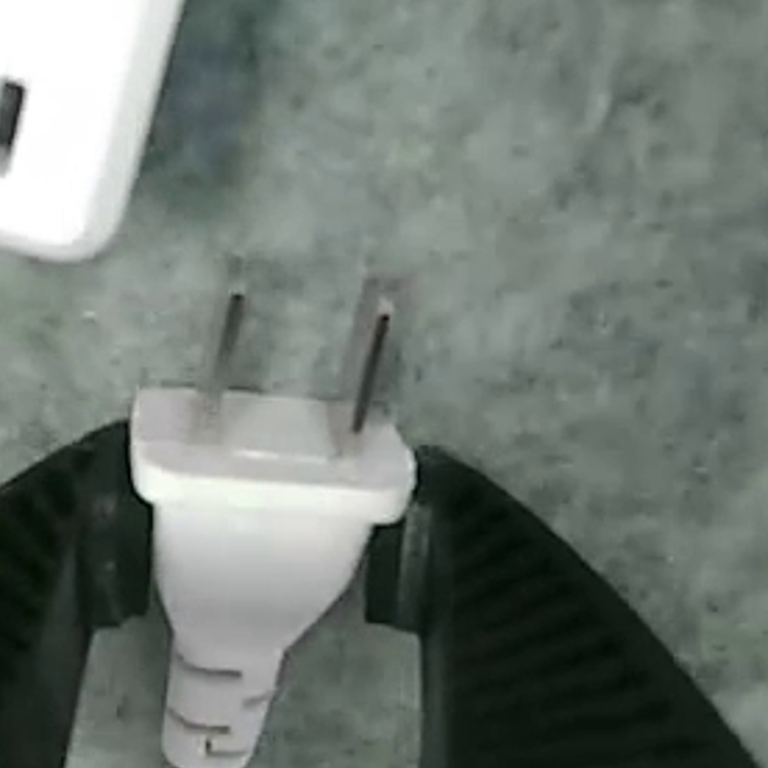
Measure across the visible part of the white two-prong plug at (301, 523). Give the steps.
Actual size ~ 2.1 cm
Edges: (154, 536), (398, 516)
Size in the image = sqrt((398 - 154)**2 + (536 - 516)**2) = 245 px
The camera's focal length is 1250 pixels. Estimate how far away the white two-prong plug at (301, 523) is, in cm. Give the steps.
Depth = focal length * actual size / size in the image = 1250 * 2.1 / 245 = 10.7 cm
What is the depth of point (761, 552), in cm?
11.8
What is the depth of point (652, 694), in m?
0.090
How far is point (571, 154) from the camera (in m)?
0.101
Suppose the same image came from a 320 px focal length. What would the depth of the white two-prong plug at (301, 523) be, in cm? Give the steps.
Depth = focal length * actual size / size in the image = 320 * 2.1 / 245 = 2.7 cm
